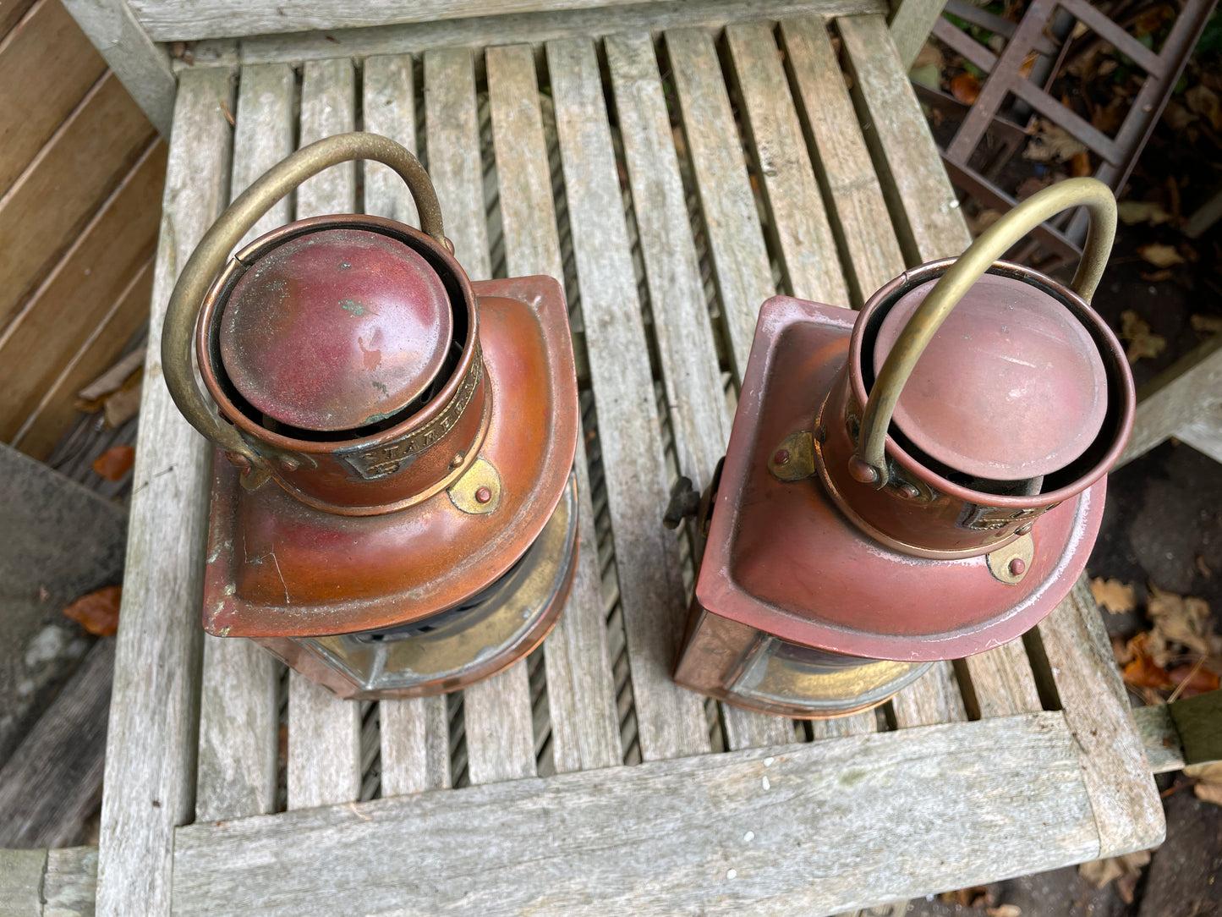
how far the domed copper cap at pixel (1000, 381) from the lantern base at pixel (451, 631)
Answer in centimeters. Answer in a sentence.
Measured in 3D, the distance from the domed copper cap at pixel (1000, 381) to the lantern base at pixel (451, 631) is 29.7cm.
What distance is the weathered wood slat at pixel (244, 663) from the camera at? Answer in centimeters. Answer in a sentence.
The weathered wood slat at pixel (244, 663) appears at a camera distance of 48.9cm.
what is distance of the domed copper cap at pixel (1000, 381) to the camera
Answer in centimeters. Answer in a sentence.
The domed copper cap at pixel (1000, 381) appears at a camera distance of 29.1cm.
